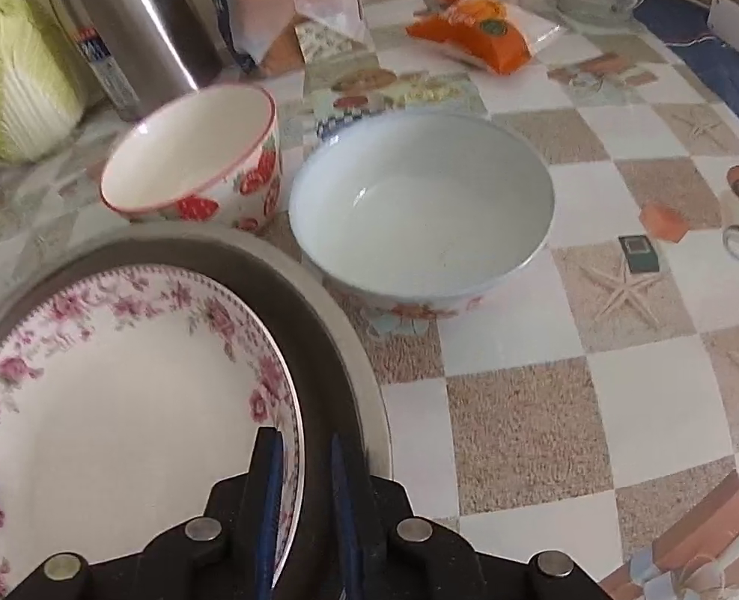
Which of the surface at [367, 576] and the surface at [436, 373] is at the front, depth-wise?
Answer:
the surface at [367, 576]
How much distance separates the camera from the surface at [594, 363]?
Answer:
0.193 metres
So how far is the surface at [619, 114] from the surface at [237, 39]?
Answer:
0.309 metres
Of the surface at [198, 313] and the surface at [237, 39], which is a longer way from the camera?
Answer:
the surface at [237, 39]
